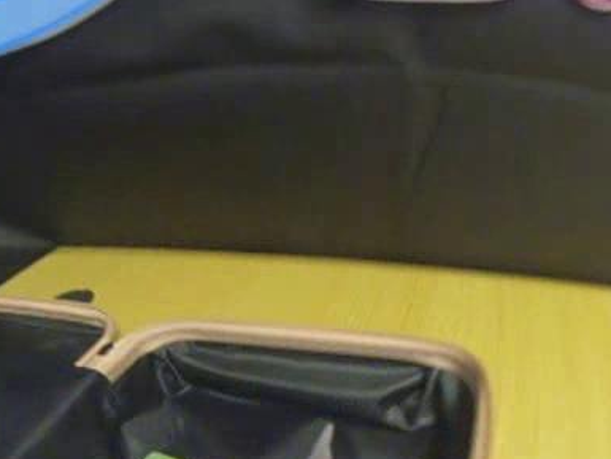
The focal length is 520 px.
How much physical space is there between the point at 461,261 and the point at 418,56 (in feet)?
0.71

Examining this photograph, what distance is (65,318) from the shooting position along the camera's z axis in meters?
0.34

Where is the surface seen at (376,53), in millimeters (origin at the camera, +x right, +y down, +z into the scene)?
(50, -142, 335)

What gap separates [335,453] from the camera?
0.26 meters

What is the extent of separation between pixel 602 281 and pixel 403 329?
0.680 feet

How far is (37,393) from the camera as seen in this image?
0.26m

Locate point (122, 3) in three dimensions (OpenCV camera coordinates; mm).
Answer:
(-129, -206, 339)

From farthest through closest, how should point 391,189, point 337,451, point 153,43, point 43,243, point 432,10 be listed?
point 43,243
point 391,189
point 153,43
point 432,10
point 337,451

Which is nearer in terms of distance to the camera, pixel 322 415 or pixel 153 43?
pixel 322 415

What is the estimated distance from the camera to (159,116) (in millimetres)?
404

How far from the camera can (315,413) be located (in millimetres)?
285

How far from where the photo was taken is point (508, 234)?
0.41 m

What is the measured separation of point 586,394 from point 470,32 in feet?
0.95

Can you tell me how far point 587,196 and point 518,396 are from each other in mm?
186

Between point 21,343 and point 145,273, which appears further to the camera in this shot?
point 145,273

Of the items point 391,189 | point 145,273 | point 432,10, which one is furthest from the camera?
point 145,273

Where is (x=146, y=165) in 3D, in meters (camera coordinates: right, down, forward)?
(-0.141, -0.071, 0.447)

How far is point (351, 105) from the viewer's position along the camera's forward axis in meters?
0.37

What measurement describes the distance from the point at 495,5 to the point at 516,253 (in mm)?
241

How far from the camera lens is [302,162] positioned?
0.41 meters

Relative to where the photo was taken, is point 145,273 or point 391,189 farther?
point 145,273

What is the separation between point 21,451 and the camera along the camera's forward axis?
0.21 m

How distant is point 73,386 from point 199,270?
246 millimetres
